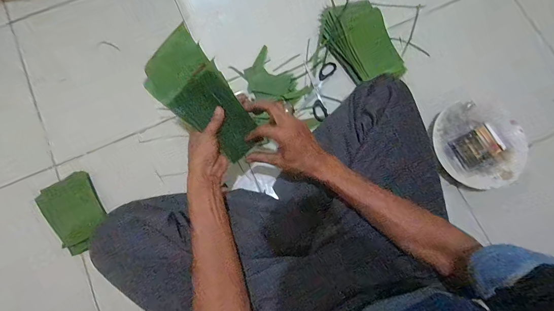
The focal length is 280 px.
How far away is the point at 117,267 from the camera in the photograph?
417 millimetres

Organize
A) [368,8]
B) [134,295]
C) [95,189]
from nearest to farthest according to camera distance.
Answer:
[134,295] < [95,189] < [368,8]

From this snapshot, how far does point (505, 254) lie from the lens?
34.3cm

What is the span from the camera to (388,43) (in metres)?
0.656

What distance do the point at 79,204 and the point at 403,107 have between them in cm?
68.0

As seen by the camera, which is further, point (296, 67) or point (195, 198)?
point (296, 67)

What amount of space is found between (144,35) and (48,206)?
443 millimetres

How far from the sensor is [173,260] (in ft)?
1.369

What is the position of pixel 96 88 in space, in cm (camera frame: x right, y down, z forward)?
(-43.2, -16.1, 68.0)

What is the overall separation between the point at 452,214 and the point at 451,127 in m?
0.192

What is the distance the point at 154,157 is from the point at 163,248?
10.73 inches

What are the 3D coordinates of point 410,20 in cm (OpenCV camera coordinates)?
(33.8, -34.5, 72.1)

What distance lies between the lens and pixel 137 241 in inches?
16.38

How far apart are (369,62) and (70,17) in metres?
0.743

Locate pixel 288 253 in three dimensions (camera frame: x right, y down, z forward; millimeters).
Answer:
(19, 166, 482)

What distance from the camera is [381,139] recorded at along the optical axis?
0.528m

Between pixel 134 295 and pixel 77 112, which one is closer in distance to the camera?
pixel 134 295

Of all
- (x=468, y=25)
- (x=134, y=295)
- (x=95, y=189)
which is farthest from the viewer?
(x=468, y=25)

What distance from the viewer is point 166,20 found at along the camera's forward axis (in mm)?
710

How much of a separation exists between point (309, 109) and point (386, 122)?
0.190m

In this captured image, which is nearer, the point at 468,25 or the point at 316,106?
the point at 316,106

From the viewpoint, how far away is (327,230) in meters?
0.497

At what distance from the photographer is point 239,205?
532mm
